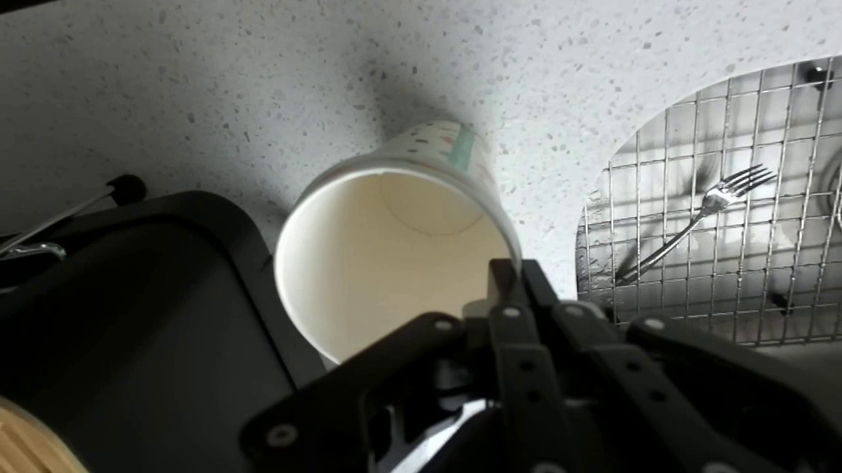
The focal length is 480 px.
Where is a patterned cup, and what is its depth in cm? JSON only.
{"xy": [388, 276], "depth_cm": 22.7}
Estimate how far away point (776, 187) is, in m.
0.495
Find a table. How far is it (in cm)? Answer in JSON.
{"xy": [263, 79], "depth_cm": 26.4}
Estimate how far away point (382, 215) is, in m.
0.255
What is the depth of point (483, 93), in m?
0.255
